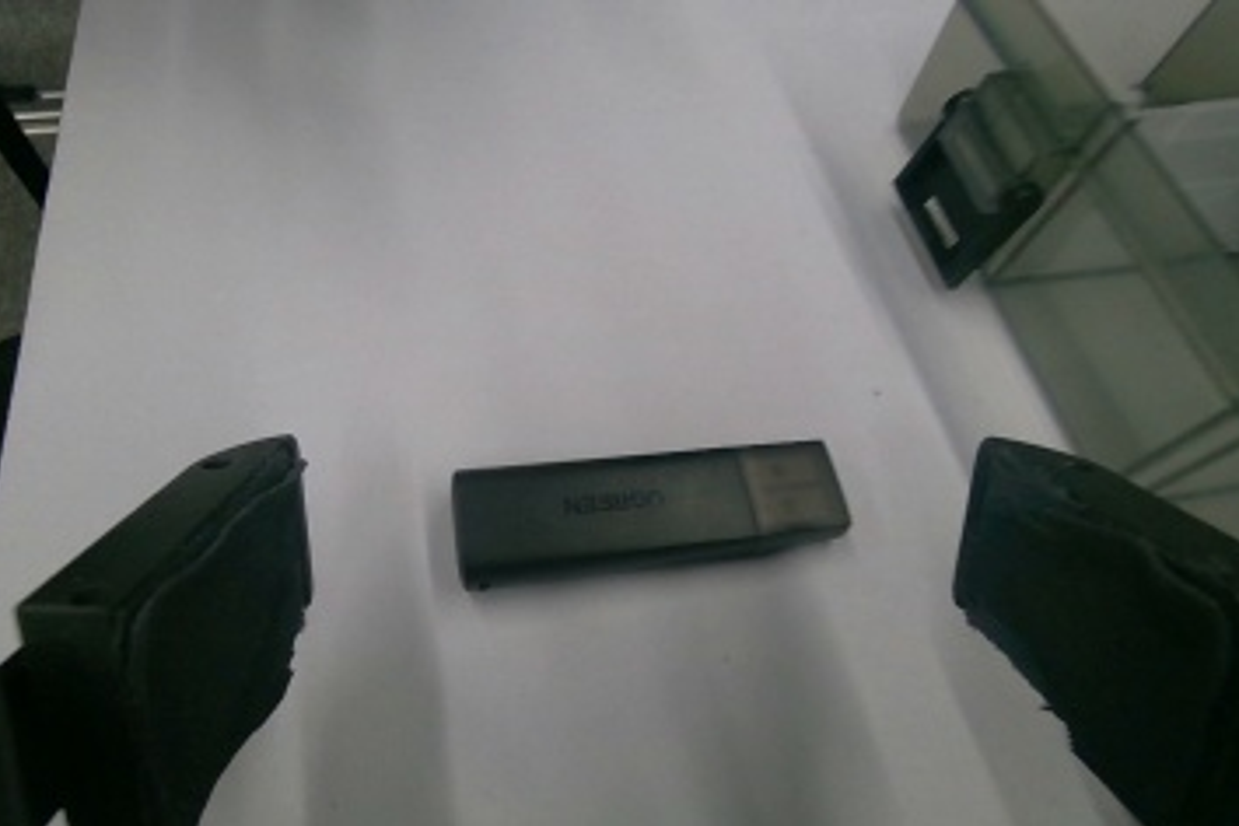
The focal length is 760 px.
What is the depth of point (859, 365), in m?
0.142
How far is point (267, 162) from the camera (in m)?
0.154
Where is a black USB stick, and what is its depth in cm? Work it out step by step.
Location: (649, 512)
Edges: (458, 529), (841, 495)
Span in pixels = √((841 − 458)² + (529 − 495)²) = 385 px
True span ≈ 6.0 cm
Distance = focal length × true span / span in pixels = 760 × 6.0 / 385 = 11.8 cm
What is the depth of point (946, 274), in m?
0.146
